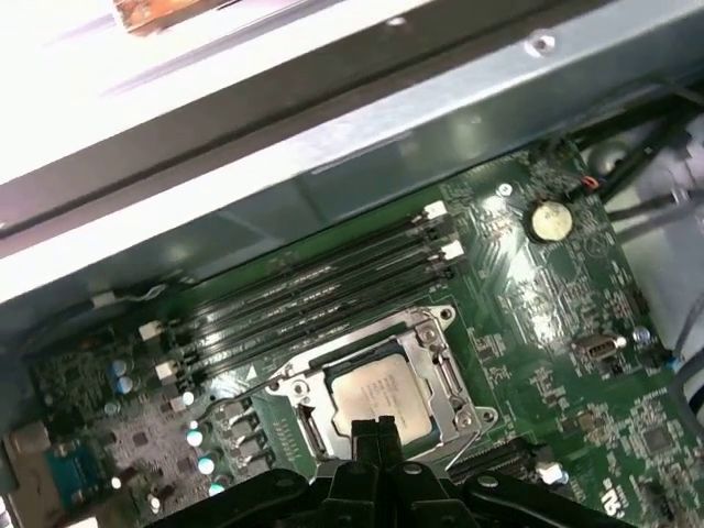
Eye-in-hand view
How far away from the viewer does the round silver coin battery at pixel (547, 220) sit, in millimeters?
Roughly 216 millimeters from the viewpoint.

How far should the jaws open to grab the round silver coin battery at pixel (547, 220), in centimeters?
About 2.2 centimeters.

